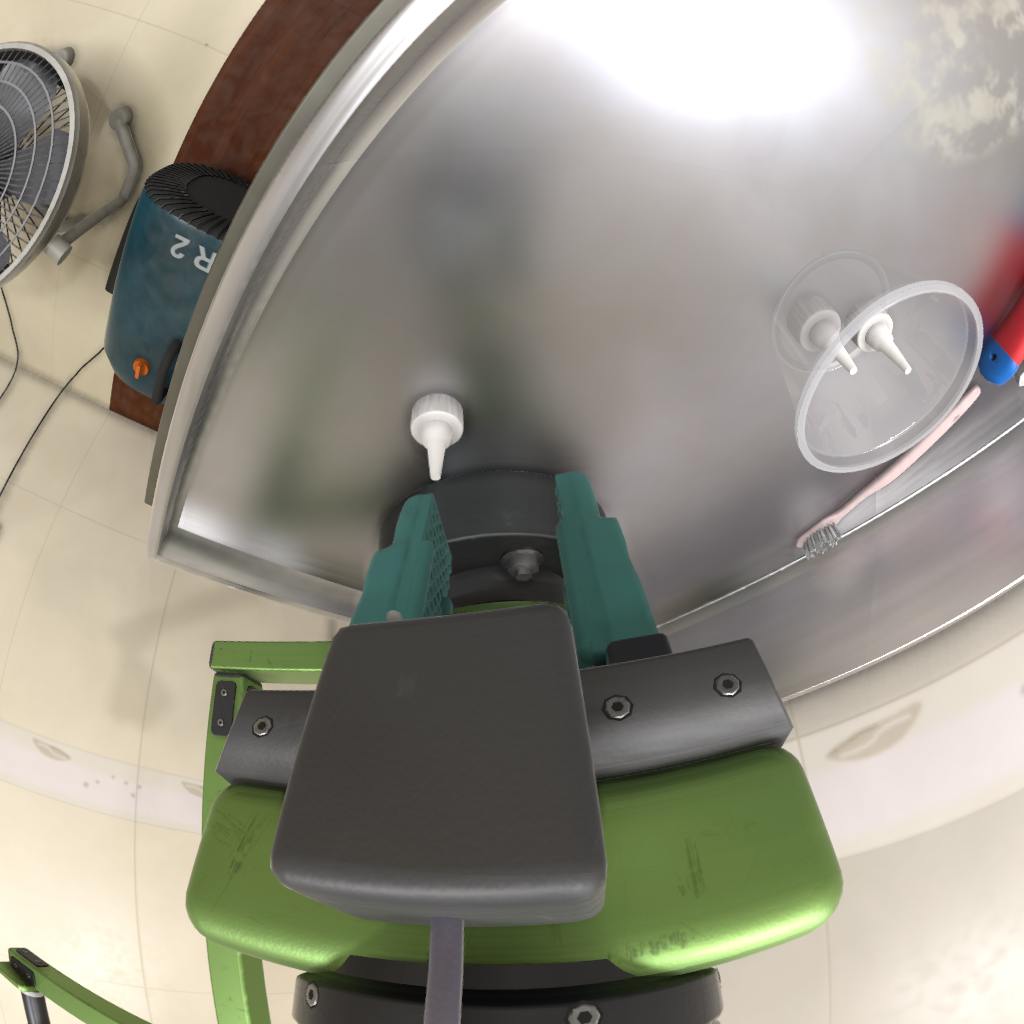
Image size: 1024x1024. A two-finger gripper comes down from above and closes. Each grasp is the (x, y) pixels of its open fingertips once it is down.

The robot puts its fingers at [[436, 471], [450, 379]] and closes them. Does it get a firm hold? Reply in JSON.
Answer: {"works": true}

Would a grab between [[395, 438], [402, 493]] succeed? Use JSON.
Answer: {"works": false, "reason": "misses"}

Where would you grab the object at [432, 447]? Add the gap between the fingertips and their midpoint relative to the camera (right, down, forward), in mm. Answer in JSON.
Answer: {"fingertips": [[390, 425], [485, 428]], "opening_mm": 47, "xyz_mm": [-36, -42, 223]}

